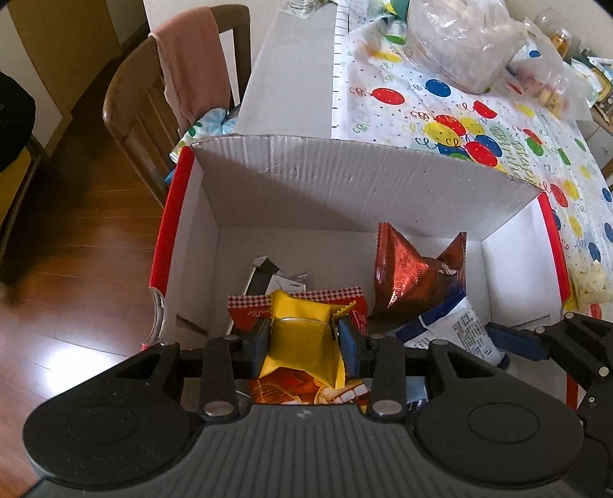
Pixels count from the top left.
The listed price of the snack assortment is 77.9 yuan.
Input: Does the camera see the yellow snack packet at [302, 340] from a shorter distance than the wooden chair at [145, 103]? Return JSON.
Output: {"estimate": true}
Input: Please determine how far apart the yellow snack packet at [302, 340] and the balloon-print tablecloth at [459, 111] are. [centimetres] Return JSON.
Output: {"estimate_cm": 41.6}
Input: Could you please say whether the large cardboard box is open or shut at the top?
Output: Open at the top
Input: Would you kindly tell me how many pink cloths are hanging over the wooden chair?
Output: There is one pink cloth hanging over the chair.
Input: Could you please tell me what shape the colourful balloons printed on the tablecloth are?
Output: Round or oval
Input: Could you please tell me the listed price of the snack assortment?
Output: The listed price of the snack assortment is 77.9 yuan.
